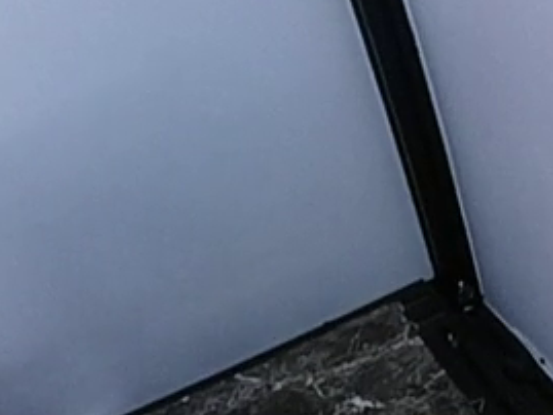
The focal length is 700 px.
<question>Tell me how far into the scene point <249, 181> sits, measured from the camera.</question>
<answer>0.537 m.</answer>
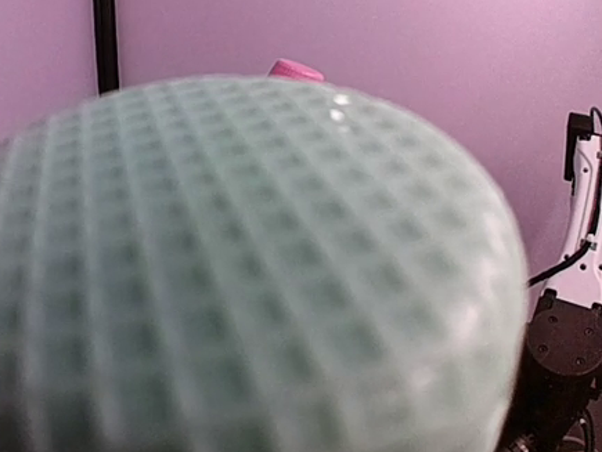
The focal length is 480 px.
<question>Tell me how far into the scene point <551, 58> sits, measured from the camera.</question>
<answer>0.641 m.</answer>
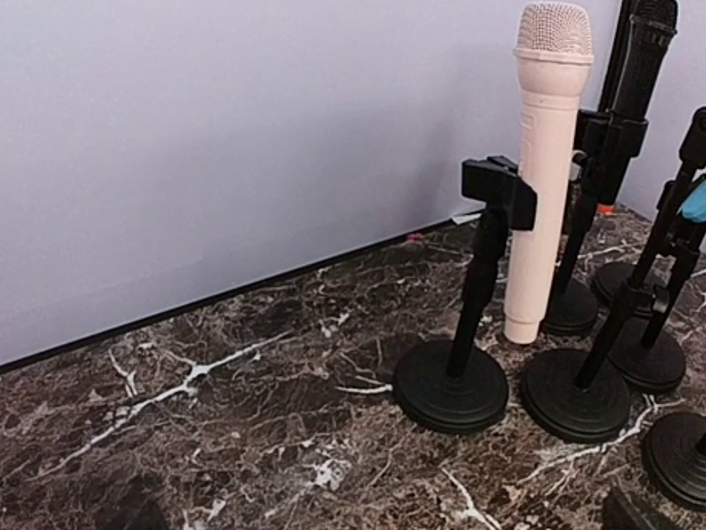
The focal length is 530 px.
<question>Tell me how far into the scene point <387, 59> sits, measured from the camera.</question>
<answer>0.567 m.</answer>
